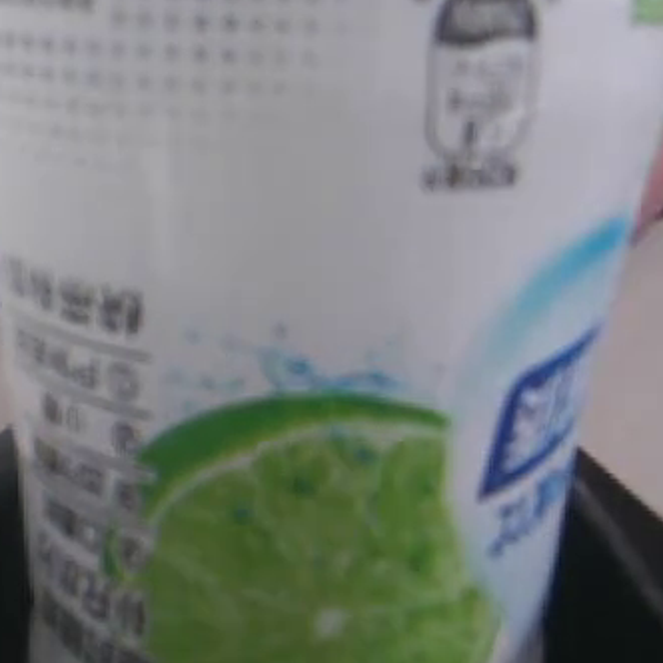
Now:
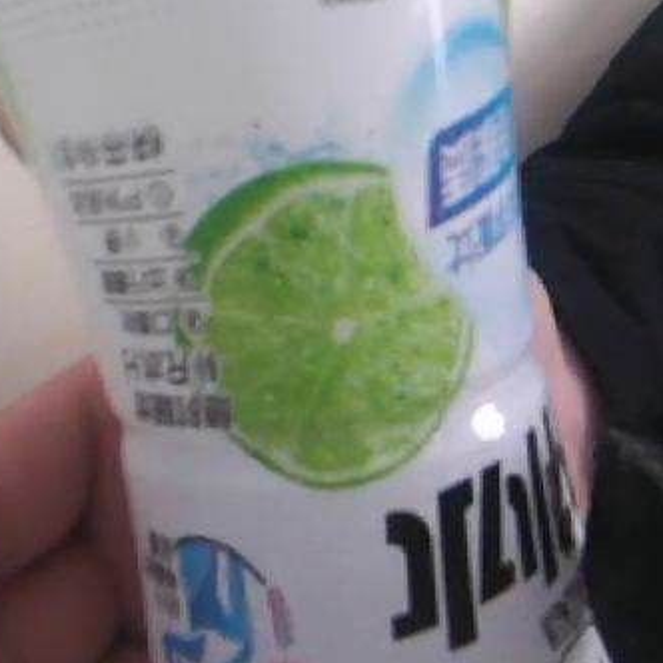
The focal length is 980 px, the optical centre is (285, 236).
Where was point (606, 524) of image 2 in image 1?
on the gripper
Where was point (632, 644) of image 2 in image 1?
on the gripper
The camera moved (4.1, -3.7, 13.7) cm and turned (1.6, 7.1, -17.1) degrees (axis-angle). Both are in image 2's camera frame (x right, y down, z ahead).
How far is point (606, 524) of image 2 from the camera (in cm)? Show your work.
Same point in image 1: it moves with the camera, so can't triangulate
Depth by eye ≈ 11.4 cm
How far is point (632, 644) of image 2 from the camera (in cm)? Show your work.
Same point in image 1: it moves with the camera, so can't triangulate
Depth by eye ≈ 10.7 cm
